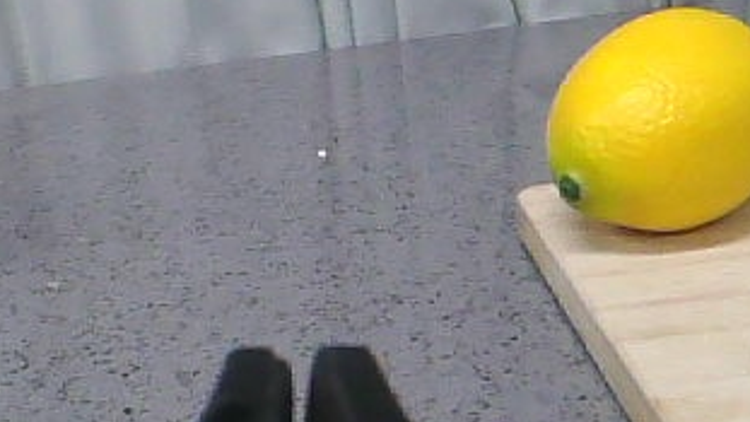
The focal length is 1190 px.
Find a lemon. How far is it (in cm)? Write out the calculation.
Position in the image: (671, 124)
Endpoints: (672, 8), (672, 230)
Apparent size = 230 - 8 = 222 px
Actual size: about 7.2 cm
Distance from the camera = focal length * actual size / apparent size = 1190 * 7.2 / 222 = 38.6 cm
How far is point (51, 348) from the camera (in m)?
0.40
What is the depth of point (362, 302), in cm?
40.0
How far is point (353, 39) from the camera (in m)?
0.75
